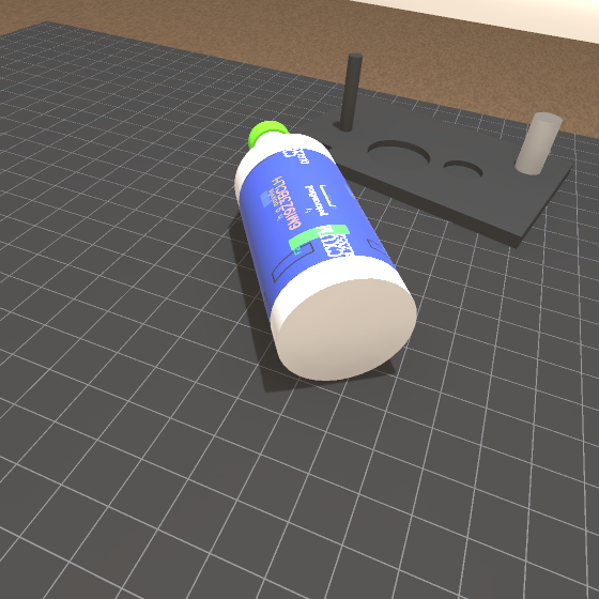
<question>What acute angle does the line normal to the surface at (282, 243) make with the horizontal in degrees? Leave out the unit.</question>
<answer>46</answer>
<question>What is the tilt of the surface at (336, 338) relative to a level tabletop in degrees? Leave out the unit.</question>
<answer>90</answer>
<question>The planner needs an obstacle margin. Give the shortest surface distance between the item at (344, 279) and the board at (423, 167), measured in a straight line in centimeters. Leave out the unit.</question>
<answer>3.8</answer>
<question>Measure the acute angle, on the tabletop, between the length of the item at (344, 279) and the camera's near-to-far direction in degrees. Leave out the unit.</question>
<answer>17</answer>
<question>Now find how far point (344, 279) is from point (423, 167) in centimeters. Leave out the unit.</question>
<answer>24.0</answer>
